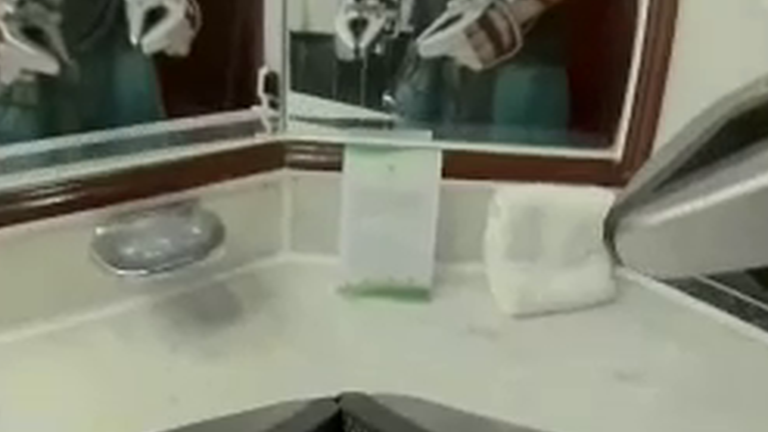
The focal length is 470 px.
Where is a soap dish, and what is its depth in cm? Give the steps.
Pixel: (160, 247)
Edge pixels: (95, 253), (223, 224)
Size in pixels = sqrt((223 - 95)^2 + (253 - 224)^2) = 131 px
True size ≈ 10.7 cm
Depth = focal length * true size / size in pixels = 470 * 10.7 / 131 = 38.4 cm
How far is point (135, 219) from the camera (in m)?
0.385
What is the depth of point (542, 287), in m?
0.419
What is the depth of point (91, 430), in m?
0.279
